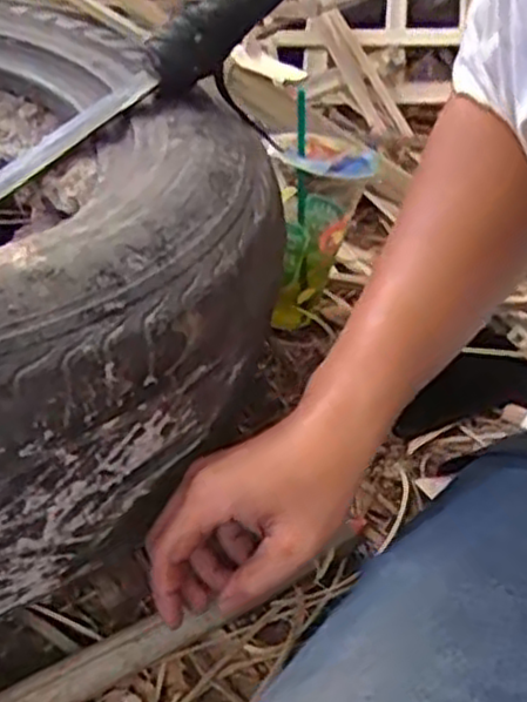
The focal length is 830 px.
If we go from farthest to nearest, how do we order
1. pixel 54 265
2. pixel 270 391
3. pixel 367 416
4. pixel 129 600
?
pixel 270 391 → pixel 129 600 → pixel 367 416 → pixel 54 265

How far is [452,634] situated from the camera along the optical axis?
33.4 centimetres

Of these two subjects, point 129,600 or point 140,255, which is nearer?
point 140,255

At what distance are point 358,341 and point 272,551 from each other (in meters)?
0.118

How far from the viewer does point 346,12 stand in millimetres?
1157

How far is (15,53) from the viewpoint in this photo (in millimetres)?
655

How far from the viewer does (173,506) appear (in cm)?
41.4

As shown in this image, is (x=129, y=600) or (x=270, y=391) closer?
(x=129, y=600)

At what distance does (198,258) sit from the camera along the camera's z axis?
0.430 m

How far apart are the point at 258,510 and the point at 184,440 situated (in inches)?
2.48

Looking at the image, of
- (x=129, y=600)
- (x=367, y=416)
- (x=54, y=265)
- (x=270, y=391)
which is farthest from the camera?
(x=270, y=391)

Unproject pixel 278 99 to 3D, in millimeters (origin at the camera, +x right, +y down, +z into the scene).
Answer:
(15, -295, 1012)

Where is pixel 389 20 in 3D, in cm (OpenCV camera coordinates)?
(16.4, -44.0, 117.7)

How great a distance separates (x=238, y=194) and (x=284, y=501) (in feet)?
0.612

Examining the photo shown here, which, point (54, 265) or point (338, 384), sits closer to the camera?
point (54, 265)

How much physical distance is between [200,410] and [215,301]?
60 mm

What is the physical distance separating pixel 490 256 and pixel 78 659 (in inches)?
11.96

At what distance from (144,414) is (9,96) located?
0.380 m

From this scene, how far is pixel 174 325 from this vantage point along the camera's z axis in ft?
1.317

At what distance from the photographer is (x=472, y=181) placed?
44.6 cm

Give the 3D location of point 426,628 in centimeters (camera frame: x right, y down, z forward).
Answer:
(6.7, 11.5, 33.9)

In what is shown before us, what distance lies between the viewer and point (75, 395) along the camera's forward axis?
362 mm

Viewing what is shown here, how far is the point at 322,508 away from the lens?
0.408 m
